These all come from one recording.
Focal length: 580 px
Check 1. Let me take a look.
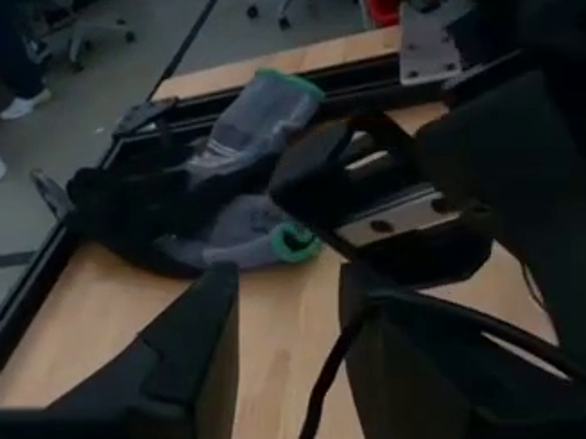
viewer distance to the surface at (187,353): 0.070 m
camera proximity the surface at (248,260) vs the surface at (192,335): the surface at (192,335)
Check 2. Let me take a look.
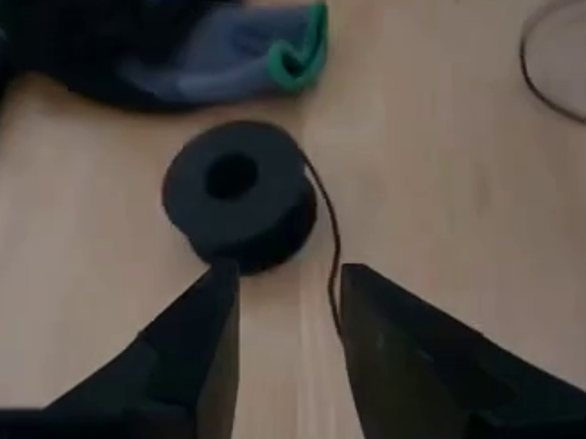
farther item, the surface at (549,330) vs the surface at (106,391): the surface at (549,330)
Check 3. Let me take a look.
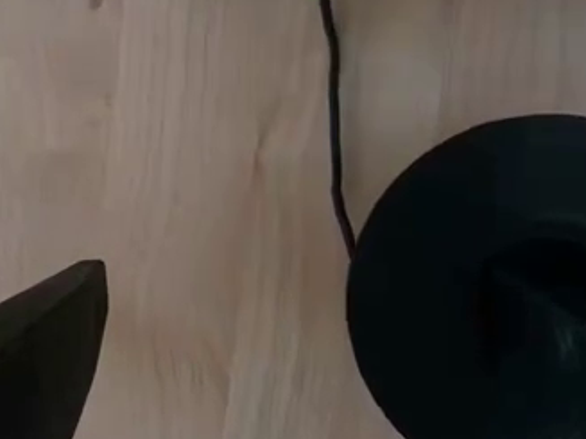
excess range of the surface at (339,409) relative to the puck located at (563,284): 0.054 m
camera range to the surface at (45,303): 0.082 m
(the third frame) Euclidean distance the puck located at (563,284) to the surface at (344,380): 0.069 m
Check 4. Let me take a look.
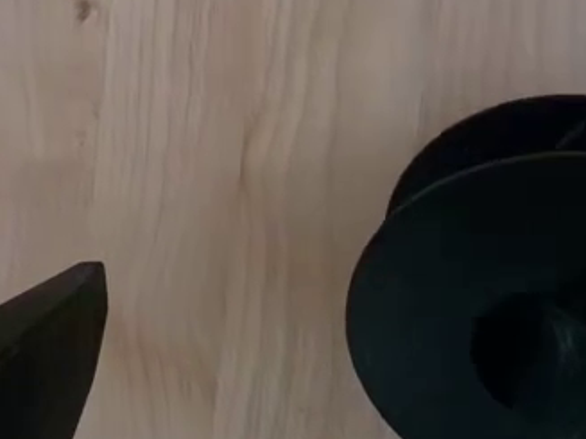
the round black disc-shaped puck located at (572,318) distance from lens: 0.086 m
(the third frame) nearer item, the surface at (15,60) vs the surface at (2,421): the surface at (2,421)
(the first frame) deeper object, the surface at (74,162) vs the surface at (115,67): the surface at (115,67)
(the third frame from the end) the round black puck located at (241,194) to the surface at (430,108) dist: 0.112 m
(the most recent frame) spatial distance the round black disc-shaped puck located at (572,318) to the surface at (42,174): 0.145 m
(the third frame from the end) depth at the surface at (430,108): 0.303 m
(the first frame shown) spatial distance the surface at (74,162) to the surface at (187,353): 2.582 m
